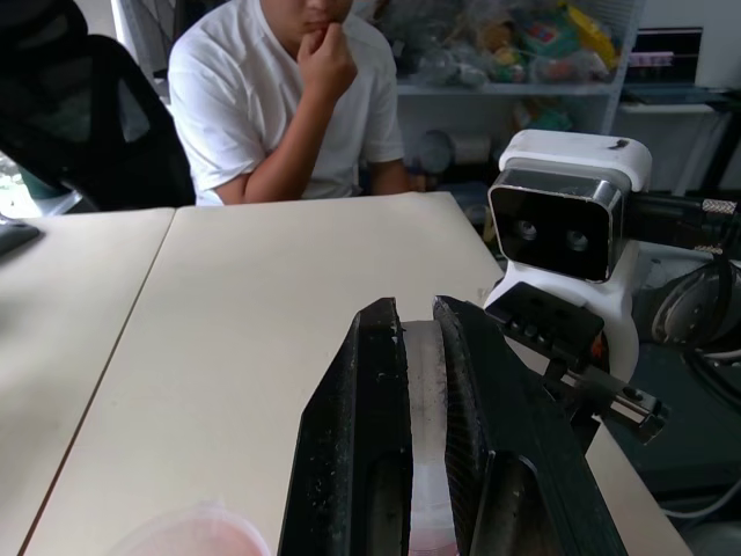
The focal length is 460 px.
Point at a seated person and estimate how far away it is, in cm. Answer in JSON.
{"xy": [284, 103], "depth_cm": 81.2}
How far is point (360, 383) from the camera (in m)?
0.069
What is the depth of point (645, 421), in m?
0.138
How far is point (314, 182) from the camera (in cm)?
91.9
